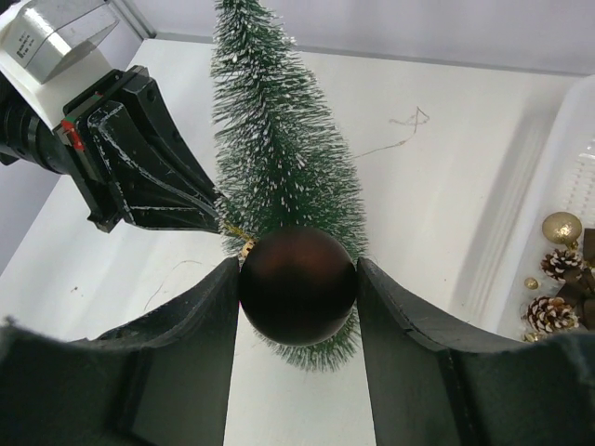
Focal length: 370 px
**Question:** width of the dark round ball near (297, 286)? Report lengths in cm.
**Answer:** 4.4

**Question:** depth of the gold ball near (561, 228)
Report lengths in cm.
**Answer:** 41.2

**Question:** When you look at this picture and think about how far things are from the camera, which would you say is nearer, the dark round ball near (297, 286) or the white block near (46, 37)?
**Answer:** dark round ball

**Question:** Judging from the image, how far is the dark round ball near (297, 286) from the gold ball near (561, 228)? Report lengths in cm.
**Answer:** 41.1

